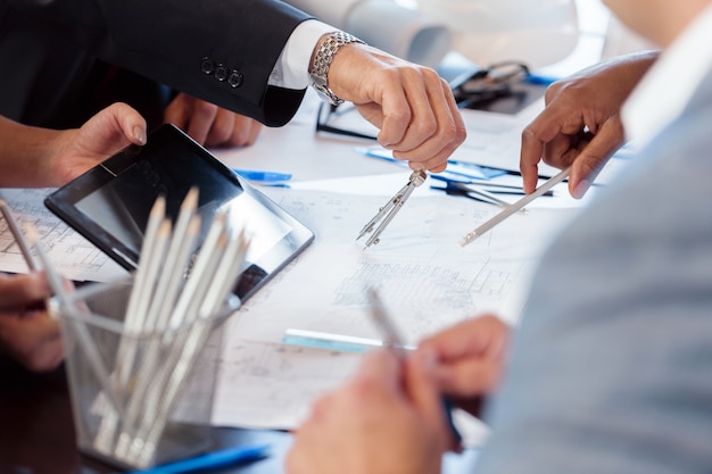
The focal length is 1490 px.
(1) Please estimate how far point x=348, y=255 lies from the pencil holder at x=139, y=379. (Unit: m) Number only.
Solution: 0.38
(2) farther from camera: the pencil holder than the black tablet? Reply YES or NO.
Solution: NO
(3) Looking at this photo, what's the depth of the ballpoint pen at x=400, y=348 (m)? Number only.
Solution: 0.95
